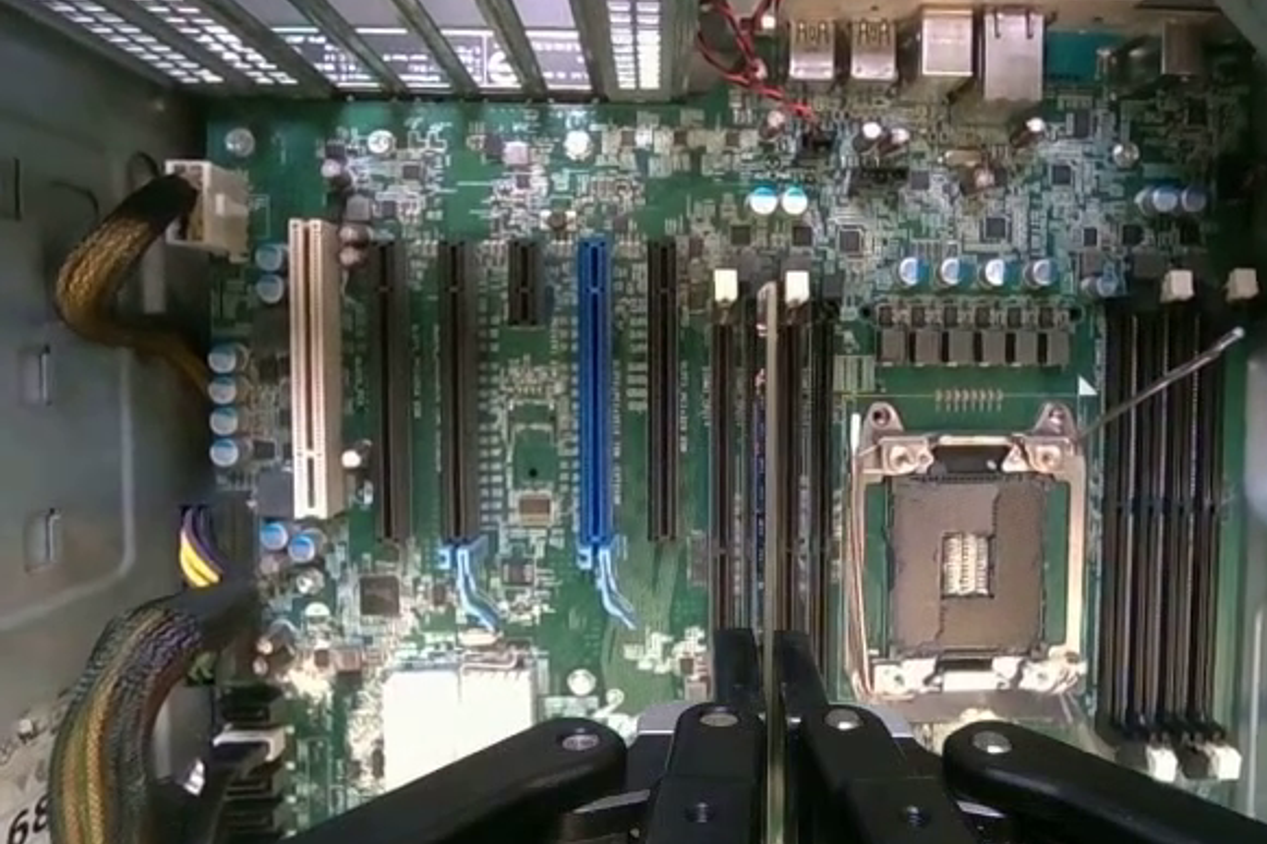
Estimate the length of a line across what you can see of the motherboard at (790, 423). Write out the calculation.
True size ~ 31.6 cm
Opposite edges: (209, 455), (1237, 400)
Size in the image = sqrt((1237 - 209)**2 + (455 - 400)**2) = 1029 px
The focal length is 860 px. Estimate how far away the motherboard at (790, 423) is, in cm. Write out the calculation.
Depth = focal length * true size / size in the image = 860 * 31.6 / 1029 = 26.4 cm
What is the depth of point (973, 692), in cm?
26.9
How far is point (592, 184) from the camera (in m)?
0.260
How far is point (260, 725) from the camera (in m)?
0.258
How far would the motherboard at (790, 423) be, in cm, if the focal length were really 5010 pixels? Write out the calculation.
Depth = focal length * true size / size in the image = 5010 * 31.6 / 1029 = 153.9 cm
